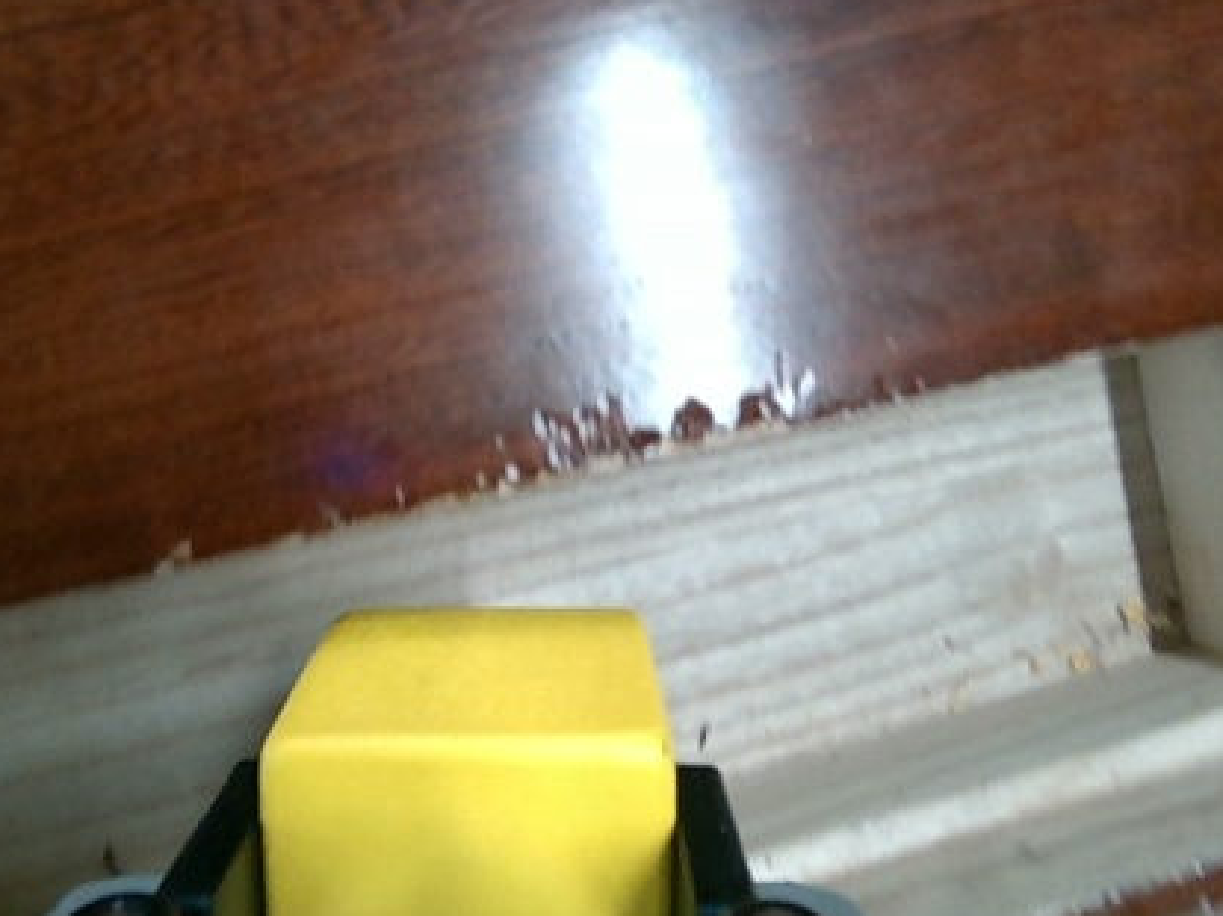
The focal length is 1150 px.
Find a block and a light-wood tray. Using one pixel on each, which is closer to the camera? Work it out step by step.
Block: at (468, 855), depth ~ 13.5 cm
Light-wood tray: at (908, 619), depth ~ 27.1 cm
Comparison: 13.5 < 27.1
Closer to the camera: block
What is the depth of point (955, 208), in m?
0.177
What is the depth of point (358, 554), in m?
0.250
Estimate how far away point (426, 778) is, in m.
0.134
